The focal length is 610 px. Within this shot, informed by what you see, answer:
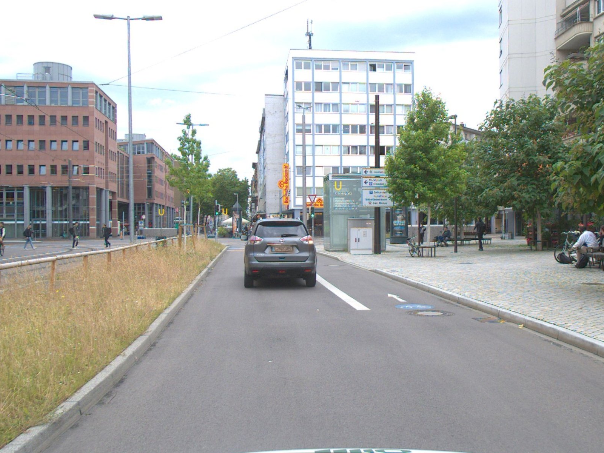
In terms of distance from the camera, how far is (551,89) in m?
13.7

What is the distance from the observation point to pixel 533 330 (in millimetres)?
8976

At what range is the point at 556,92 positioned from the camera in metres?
13.3

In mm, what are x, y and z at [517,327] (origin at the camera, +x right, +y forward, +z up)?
(3330, 9269, -1482)

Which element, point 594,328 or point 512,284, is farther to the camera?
point 512,284

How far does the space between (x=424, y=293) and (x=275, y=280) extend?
3551mm

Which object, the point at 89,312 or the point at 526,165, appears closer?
the point at 89,312

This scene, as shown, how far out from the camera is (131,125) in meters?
22.2

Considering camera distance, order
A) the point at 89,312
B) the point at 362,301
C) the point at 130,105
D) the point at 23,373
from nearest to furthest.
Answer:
the point at 23,373
the point at 89,312
the point at 362,301
the point at 130,105

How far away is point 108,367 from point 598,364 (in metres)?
5.35

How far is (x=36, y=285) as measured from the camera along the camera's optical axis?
427 inches

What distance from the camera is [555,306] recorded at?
10.7 metres

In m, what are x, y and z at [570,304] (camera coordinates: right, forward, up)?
(5.10, 11.38, -1.41)

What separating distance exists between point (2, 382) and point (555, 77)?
41.2ft

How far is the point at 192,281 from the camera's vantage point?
51.4 feet

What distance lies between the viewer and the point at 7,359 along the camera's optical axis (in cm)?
628

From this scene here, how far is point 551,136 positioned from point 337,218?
12.5m

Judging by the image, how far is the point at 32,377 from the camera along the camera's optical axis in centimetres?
534

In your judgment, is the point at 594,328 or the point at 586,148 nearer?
the point at 594,328

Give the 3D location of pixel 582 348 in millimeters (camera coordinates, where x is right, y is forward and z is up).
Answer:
(3615, 7709, -1508)

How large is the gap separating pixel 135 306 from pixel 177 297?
351 centimetres

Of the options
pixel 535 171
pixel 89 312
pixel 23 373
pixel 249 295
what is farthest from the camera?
pixel 535 171

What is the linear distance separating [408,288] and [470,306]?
359cm
